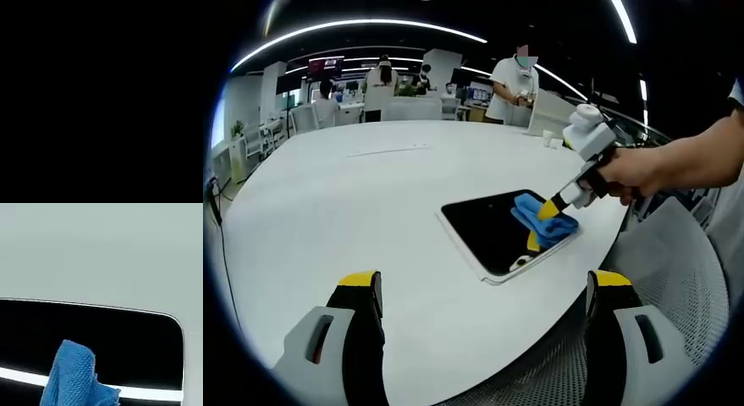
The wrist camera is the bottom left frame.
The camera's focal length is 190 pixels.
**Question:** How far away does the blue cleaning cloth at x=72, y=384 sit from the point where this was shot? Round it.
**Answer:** Close to 10 centimeters.

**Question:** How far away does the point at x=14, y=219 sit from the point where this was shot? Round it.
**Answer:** Close to 30 centimeters.

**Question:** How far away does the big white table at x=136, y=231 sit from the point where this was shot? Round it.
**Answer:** Close to 26 centimeters.

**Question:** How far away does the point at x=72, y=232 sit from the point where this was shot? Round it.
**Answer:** Close to 26 centimeters.

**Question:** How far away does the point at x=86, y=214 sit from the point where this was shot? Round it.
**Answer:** Close to 29 centimeters.

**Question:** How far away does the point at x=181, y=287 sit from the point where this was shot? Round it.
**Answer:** Close to 20 centimeters.

